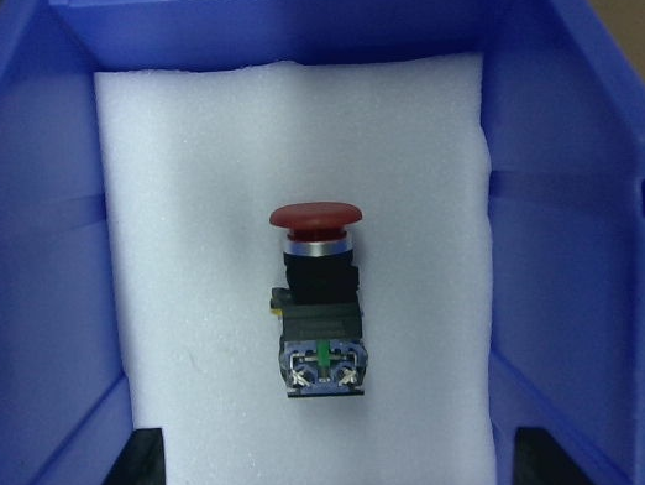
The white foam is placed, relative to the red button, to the left in this shot.
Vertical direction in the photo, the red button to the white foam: up.
